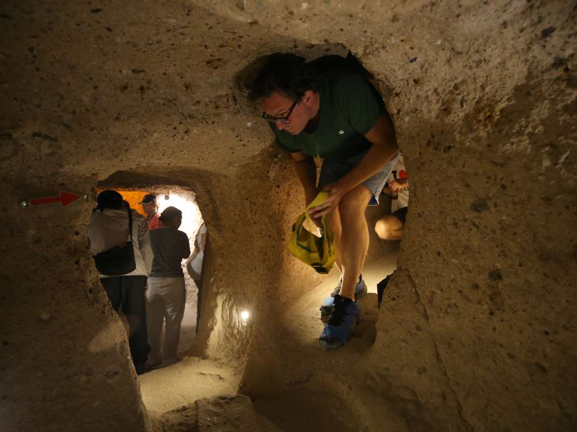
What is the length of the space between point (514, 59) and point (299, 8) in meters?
0.65

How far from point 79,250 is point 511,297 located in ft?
5.06

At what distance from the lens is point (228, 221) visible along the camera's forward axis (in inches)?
97.5

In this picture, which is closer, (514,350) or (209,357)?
(514,350)

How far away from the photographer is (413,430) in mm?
1325

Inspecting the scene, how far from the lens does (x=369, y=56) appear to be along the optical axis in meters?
1.21

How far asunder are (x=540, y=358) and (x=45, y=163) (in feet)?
5.77

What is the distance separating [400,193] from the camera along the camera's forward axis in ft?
10.5

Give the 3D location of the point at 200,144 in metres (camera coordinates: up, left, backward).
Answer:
(0.36, 0.44, -1.70)

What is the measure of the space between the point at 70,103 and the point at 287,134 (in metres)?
0.99

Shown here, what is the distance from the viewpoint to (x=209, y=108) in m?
1.54

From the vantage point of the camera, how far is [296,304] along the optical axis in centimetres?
236

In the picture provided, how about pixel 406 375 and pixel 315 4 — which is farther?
pixel 406 375

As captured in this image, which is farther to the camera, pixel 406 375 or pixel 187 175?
pixel 187 175

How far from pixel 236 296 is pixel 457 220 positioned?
69.4 inches

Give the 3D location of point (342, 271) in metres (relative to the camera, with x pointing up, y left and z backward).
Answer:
(-0.35, -0.34, -2.12)

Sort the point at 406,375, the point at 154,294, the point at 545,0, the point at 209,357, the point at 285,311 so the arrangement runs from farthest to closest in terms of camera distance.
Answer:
the point at 154,294, the point at 209,357, the point at 285,311, the point at 406,375, the point at 545,0

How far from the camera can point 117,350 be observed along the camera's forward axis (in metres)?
1.36

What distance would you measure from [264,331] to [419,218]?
125cm

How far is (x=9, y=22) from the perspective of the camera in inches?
39.7

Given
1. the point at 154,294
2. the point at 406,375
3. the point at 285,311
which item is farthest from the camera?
the point at 154,294

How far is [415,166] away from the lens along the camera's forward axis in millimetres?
1260

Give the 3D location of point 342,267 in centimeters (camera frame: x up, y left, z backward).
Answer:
(-31, -33, -202)
